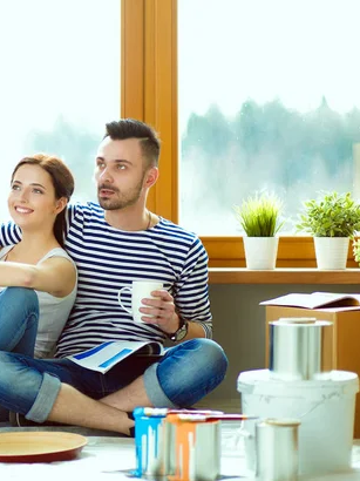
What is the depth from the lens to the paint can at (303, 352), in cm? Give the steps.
Opposite edges: (268, 325), (331, 325)
Physical span across the line of sight ~ 13.0 cm
Span in pixels = 331 - 268 = 63 px
Focal length ~ 1750 px
Depth = focal length * physical span / span in pixels = 1750 * 13.0 / 63 = 361.1 cm
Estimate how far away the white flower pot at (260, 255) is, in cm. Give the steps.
Opposite edges: (244, 252), (277, 252)
Physical span across the line of sight ~ 8.8 cm
Span in pixels = 277 - 244 = 33 px
Depth = focal length * physical span / span in pixels = 1750 * 8.8 / 33 = 466.7 cm
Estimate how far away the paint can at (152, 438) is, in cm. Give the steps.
Opposite edges: (150, 407), (150, 477)
Physical span across the line of sight ~ 14.4 cm
Span in pixels = 477 - 407 = 70 px
Depth = focal length * physical span / span in pixels = 1750 * 14.4 / 70 = 360.0 cm
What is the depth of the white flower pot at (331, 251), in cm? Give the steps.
Opposite edges: (314, 251), (348, 251)
Physical span across the line of sight ~ 9.0 cm
Span in pixels = 348 - 314 = 34 px
Depth = focal length * physical span / span in pixels = 1750 * 9.0 / 34 = 463.2 cm
